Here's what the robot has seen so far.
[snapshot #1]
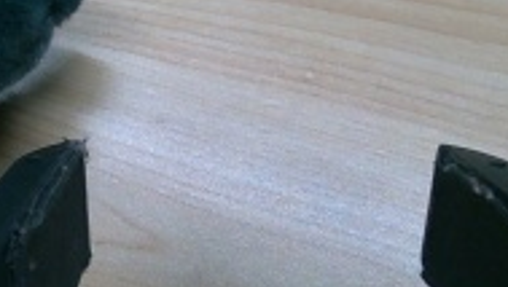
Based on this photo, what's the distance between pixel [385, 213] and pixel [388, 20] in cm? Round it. approx. 6 centimetres
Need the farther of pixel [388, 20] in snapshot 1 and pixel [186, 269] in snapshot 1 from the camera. pixel [388, 20] in snapshot 1
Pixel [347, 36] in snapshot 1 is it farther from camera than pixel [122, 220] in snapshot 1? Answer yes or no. yes
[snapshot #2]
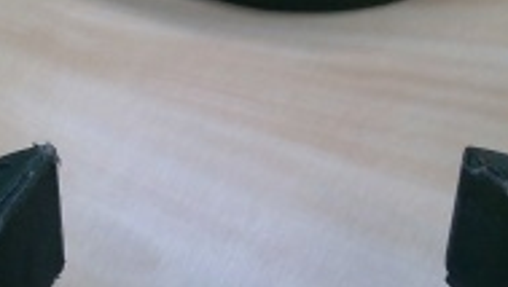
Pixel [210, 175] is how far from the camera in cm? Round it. approx. 15 centimetres
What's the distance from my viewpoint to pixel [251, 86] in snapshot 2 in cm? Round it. approx. 18 centimetres
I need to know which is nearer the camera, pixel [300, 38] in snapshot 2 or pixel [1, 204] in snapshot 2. pixel [1, 204] in snapshot 2
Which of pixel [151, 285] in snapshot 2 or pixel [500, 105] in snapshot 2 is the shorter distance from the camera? pixel [151, 285] in snapshot 2
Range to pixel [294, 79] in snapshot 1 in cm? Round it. approx. 16 centimetres
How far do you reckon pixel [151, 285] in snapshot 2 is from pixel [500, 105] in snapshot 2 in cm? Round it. approx. 11 centimetres
